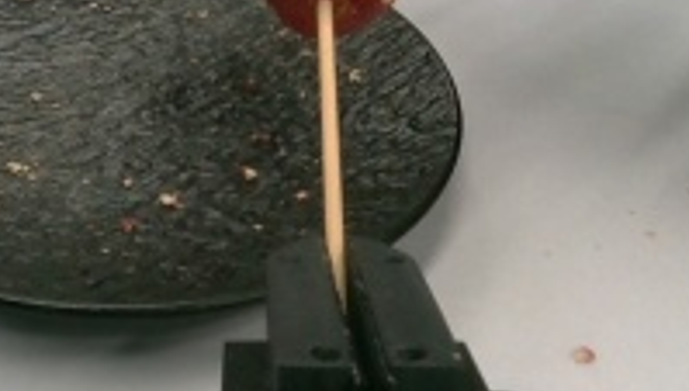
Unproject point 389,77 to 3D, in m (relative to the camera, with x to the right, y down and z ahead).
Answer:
(0.015, -0.040, 0.269)

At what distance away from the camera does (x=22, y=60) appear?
0.836 feet

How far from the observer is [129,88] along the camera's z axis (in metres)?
0.255

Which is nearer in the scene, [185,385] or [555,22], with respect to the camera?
[185,385]

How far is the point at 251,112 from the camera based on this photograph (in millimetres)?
254

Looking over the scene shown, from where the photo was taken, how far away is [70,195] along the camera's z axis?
208 millimetres

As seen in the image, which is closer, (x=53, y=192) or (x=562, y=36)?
(x=53, y=192)

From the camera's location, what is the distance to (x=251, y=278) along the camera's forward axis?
183mm

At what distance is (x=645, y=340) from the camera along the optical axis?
21.7 centimetres

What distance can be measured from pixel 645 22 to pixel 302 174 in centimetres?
22.0

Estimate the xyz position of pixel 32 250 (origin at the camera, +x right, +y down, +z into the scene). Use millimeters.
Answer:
(-79, 14, 183)

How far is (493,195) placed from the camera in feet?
0.843

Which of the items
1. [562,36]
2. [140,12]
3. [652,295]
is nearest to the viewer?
[652,295]

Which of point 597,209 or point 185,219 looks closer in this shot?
point 185,219

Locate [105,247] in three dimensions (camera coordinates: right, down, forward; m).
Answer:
(-0.062, 0.013, 0.190)

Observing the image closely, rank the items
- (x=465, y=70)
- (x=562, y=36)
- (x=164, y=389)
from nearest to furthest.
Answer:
(x=164, y=389) → (x=465, y=70) → (x=562, y=36)

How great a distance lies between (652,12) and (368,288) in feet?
1.100

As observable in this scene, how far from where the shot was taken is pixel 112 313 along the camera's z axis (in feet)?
0.538

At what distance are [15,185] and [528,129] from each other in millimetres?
182

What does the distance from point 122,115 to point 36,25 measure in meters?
0.062

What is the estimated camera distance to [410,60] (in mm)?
273

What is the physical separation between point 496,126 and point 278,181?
0.330 ft

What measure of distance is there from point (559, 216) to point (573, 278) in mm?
28
